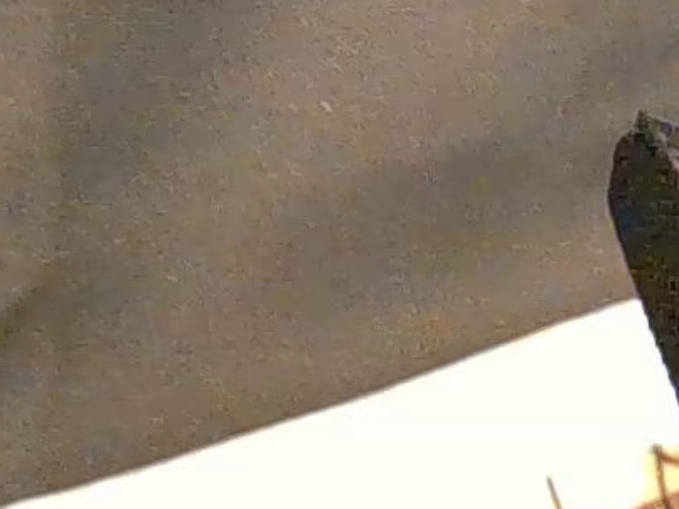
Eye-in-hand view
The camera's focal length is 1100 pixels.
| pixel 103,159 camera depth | 15 centimeters |
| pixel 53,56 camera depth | 14 centimeters |
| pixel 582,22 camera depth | 20 centimeters |
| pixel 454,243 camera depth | 20 centimeters |
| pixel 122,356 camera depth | 17 centimeters |
